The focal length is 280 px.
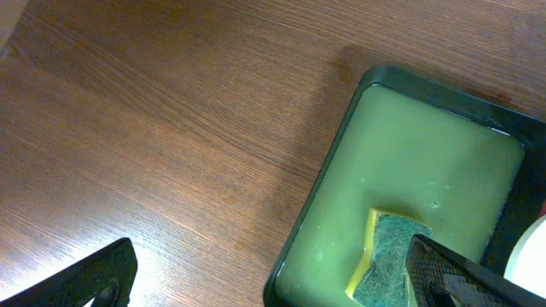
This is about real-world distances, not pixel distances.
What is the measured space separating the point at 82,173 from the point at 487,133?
1.542 feet

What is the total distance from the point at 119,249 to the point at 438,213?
294mm

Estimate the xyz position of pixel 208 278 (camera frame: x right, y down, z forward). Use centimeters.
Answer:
(-7.3, 13.9, 30.7)

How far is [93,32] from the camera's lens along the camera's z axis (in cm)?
37.5

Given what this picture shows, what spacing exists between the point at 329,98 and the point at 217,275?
0.776 feet

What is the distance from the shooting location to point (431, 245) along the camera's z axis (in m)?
0.09

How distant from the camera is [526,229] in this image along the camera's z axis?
0.24 meters

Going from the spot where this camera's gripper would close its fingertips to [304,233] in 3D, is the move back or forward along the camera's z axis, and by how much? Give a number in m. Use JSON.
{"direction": "forward", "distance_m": 0.201}

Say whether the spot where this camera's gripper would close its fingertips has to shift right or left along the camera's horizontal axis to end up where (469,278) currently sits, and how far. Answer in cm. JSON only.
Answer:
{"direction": "right", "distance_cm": 5.0}

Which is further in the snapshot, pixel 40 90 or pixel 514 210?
pixel 40 90

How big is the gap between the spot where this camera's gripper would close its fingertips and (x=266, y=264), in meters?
0.22

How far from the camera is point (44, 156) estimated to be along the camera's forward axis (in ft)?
1.17

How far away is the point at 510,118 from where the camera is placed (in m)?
0.26

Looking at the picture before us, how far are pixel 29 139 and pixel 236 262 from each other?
0.32 m

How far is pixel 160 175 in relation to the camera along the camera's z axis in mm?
331

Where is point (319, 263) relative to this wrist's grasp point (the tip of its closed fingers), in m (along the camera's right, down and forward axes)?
(0.049, 0.081, 0.195)

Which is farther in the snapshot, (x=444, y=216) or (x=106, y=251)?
(x=444, y=216)

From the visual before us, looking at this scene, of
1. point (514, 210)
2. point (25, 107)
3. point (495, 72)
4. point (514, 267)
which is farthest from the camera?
point (25, 107)

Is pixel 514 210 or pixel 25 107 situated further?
pixel 25 107

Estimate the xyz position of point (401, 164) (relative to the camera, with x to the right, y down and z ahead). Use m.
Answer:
(0.136, 0.011, 0.294)

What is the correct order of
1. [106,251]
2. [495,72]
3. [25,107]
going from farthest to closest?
[25,107], [495,72], [106,251]

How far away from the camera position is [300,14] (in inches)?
13.43

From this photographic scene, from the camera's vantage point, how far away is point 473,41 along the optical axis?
30.9 centimetres

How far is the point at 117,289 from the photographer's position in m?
0.09

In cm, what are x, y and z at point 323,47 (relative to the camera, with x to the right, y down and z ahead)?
(6.0, -12.8, 33.1)

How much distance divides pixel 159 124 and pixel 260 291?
22.8cm

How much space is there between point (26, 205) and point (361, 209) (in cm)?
41.2
